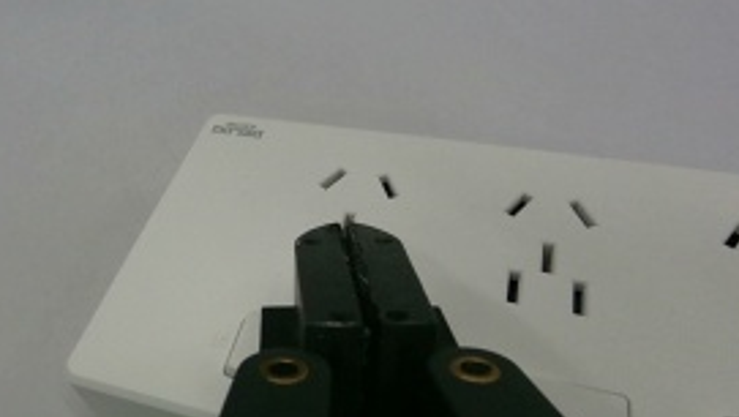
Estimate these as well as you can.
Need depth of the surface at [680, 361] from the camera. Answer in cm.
roughly 11.5 centimetres
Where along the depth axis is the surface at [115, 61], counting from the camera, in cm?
roughly 22.5 centimetres
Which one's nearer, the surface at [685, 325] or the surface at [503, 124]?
the surface at [685, 325]
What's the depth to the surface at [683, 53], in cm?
roughly 21.8 centimetres
